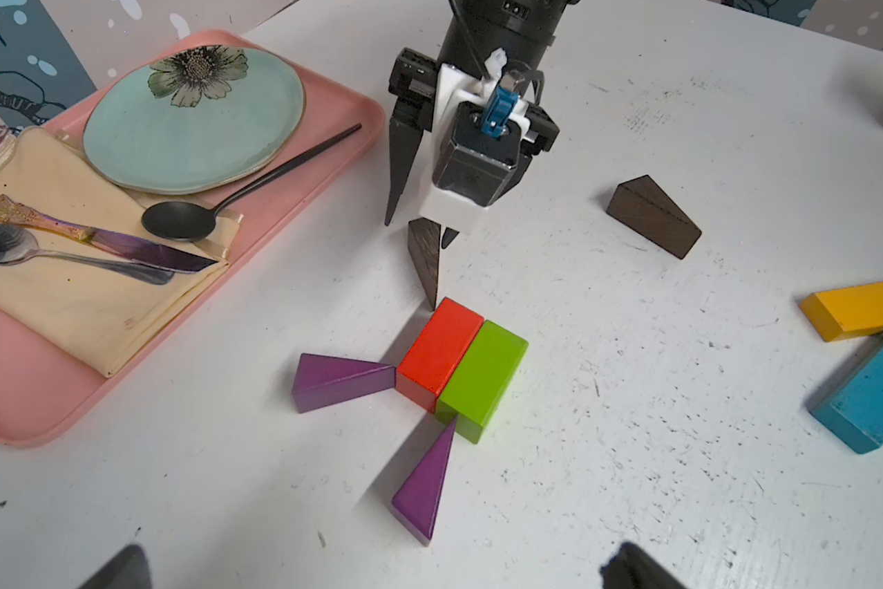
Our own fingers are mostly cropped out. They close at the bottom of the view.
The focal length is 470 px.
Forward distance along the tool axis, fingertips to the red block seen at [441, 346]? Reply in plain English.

Depth-wise, along the approach, the red block seen at [441, 346] lies in front of the fingers by 18.0 cm.

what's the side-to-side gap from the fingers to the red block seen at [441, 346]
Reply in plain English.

Measured left/right from the fingertips, the red block seen at [441, 346] sits 4.0 cm right.

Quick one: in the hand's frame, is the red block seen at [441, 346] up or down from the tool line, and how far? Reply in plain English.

In the gripper frame, the vertical correction needed to align with the red block seen at [441, 346] is 6.6 cm down.

